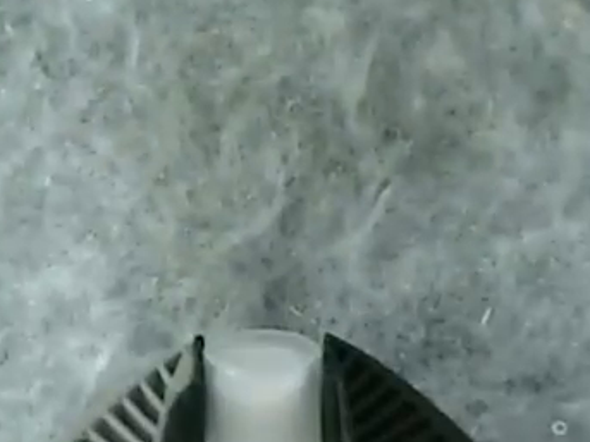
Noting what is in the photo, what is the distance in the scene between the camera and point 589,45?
0.119 meters

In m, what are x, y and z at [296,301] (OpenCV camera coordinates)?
(0.000, 0.013, 0.128)

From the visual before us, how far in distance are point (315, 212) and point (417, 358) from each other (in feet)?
0.099

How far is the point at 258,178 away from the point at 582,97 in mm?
52

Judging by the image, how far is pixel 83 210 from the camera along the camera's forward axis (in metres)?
0.126

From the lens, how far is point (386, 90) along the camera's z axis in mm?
121

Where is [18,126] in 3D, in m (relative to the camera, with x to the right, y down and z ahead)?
(-0.043, -0.015, 0.124)

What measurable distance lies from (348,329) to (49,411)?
0.176ft

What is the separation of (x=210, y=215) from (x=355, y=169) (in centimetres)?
2.4

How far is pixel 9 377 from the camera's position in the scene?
0.132 m

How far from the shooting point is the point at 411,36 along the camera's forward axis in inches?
4.73

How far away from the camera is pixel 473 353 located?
0.421 ft

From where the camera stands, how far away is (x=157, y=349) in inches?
5.11

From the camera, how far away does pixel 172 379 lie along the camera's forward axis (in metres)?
0.115

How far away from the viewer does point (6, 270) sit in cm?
12.8

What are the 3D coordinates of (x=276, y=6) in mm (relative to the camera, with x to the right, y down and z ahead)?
(-3, -32, 120)

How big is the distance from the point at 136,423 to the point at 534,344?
0.066 m

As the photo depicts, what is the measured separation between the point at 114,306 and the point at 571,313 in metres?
0.076
